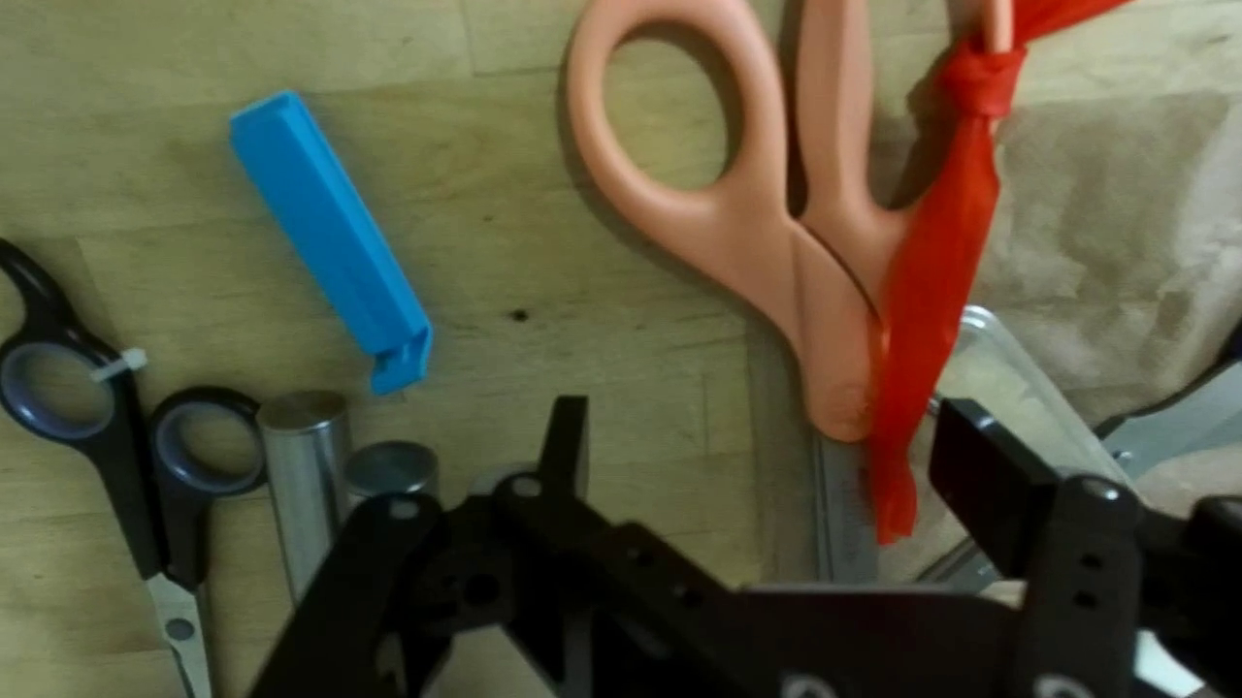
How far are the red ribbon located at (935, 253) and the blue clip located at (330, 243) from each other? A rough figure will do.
5 in

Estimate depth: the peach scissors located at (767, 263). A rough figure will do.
6 in

